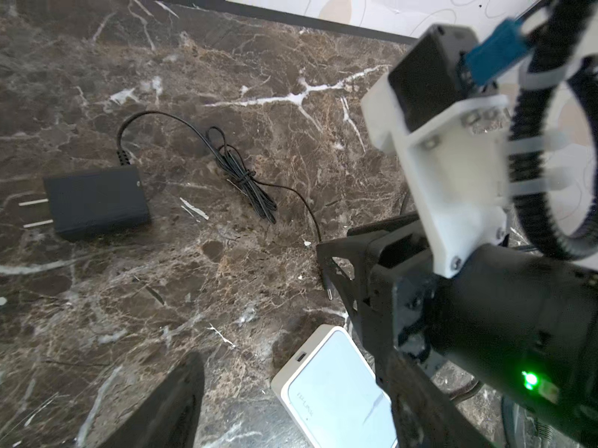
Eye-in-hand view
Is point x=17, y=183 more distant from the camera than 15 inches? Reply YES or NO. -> NO
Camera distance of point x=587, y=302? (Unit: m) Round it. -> Approximately 0.08 metres.
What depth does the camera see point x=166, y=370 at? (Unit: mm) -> The camera is 169 millimetres from point x=166, y=370.
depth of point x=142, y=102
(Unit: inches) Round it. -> Somewhere near 8 inches.
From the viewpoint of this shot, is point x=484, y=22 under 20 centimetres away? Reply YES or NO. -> NO
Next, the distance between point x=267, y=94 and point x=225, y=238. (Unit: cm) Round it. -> 15 centimetres or so.
